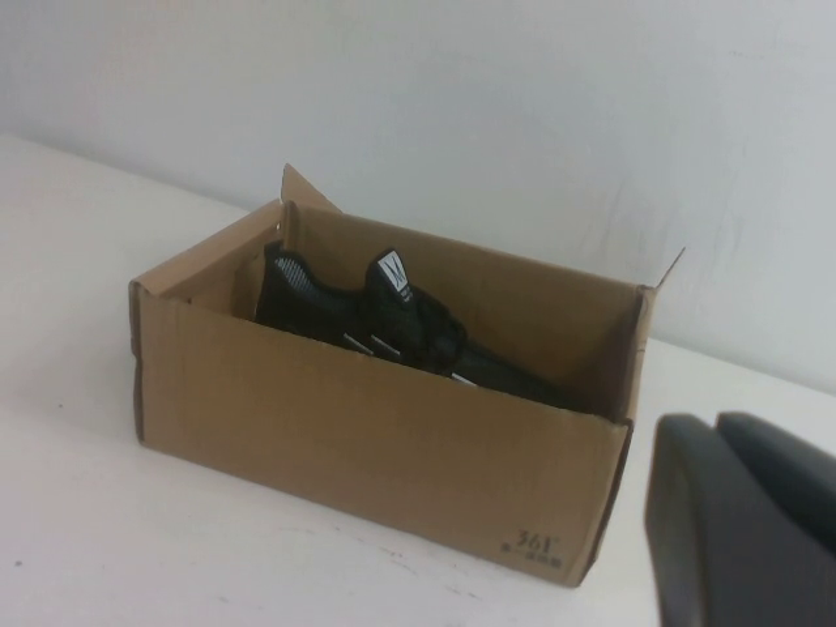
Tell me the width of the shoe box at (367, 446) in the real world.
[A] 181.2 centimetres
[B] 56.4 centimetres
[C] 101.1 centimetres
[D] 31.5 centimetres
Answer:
[D] 31.5 centimetres
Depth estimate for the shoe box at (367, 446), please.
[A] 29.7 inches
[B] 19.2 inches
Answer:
[B] 19.2 inches
